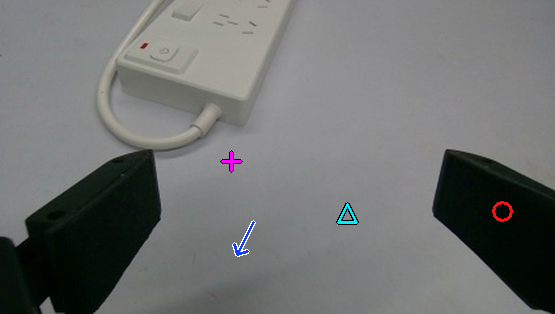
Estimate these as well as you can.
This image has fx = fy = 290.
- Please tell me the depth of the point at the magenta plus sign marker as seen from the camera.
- 0.173 metres
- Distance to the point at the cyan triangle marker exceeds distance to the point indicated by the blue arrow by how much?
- 0.025 metres
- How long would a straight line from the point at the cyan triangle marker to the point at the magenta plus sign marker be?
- 0.076 metres
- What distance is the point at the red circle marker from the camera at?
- 0.071 metres
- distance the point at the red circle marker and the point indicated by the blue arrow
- 0.111 metres
